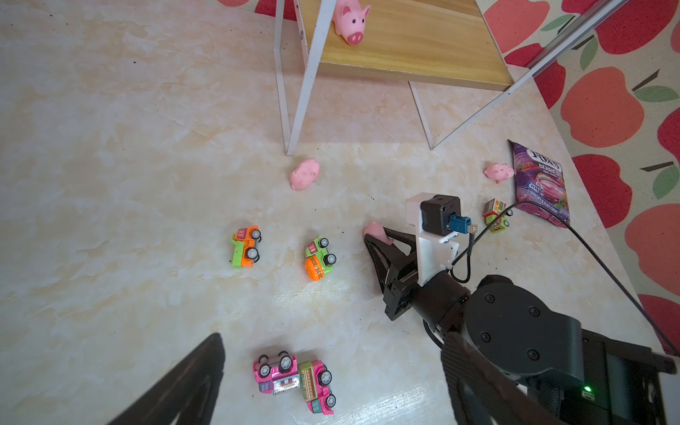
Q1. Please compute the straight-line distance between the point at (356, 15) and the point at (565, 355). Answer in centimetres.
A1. 30.6 centimetres.

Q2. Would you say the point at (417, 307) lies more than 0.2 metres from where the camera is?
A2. Yes.

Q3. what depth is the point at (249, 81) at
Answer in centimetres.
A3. 39.6 centimetres.

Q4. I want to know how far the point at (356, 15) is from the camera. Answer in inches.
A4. 9.2 inches.

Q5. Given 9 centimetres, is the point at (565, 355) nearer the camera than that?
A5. No.

